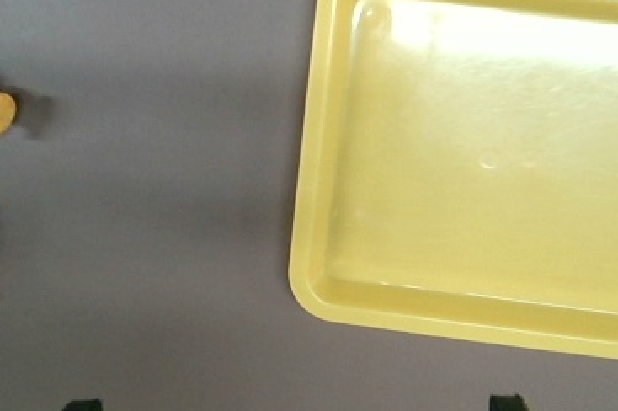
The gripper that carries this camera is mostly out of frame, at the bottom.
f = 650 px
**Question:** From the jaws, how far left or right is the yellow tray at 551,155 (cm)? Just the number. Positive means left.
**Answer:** -16.8

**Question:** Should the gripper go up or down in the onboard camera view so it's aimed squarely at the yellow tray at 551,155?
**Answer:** up

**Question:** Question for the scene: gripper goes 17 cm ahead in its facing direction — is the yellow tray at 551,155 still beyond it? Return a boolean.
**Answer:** True

